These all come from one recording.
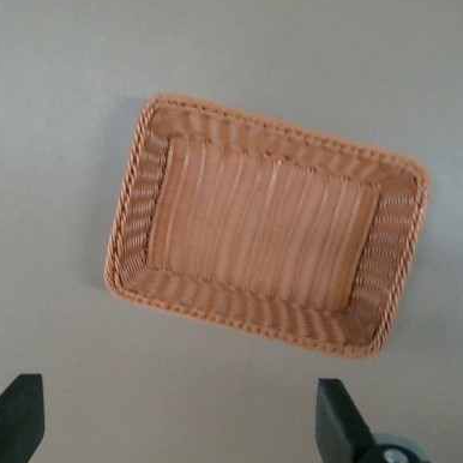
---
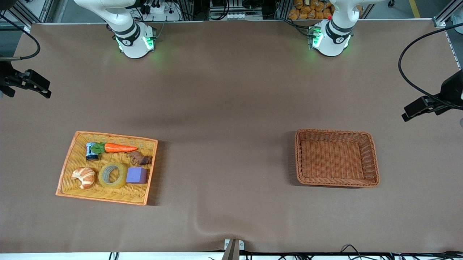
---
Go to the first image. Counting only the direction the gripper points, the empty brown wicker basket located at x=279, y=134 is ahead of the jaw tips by 14.7 in.
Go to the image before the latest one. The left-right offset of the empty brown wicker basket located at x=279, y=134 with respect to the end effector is 3.4 in right.
